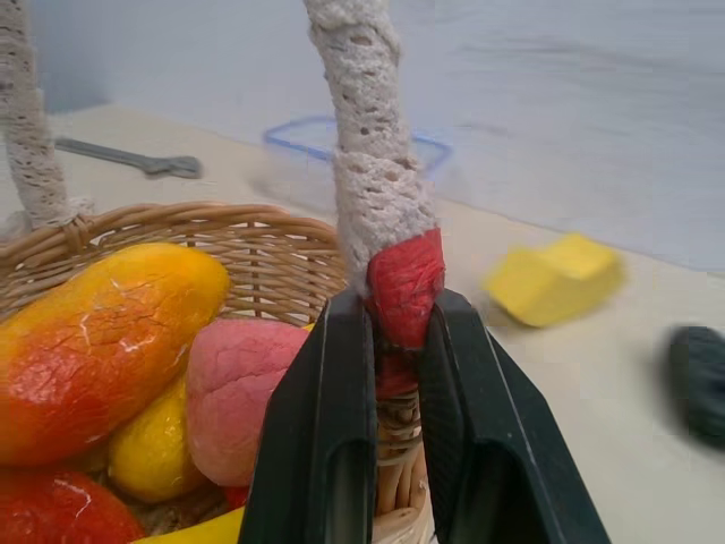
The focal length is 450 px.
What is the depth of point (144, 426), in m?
0.17
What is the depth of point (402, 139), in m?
0.08
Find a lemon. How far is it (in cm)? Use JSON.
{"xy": [152, 467], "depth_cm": 17.0}
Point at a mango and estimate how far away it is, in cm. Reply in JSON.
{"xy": [94, 350], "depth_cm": 16.1}
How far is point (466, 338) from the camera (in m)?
0.07
